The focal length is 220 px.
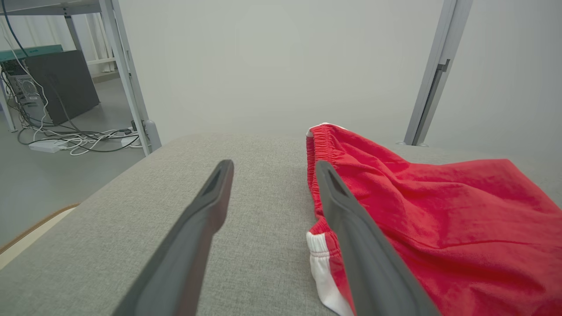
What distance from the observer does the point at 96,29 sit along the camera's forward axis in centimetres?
266.5

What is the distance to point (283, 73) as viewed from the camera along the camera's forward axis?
69.9 cm

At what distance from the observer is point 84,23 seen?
2.468 m

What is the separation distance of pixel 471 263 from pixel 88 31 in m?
3.819

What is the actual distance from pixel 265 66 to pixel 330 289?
0.660 metres

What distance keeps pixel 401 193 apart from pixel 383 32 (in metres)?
0.536

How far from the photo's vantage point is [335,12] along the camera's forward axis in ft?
1.941

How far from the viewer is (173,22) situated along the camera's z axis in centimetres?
69.3

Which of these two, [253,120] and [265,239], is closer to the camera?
[265,239]

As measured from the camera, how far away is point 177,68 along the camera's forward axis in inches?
30.32

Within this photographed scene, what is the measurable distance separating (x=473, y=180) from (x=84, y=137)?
5.935 feet

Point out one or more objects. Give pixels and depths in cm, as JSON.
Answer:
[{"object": "waistband", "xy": [322, 145], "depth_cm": 25.3}]

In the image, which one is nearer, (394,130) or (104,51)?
(394,130)

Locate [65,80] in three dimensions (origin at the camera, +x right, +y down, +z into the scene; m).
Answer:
(-1.531, -0.495, 1.467)

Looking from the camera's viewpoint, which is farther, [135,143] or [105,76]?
[105,76]

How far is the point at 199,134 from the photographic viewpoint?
0.510 metres

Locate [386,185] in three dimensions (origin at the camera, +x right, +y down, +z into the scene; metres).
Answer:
(0.107, 0.037, 0.220)

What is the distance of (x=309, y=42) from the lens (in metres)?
0.640
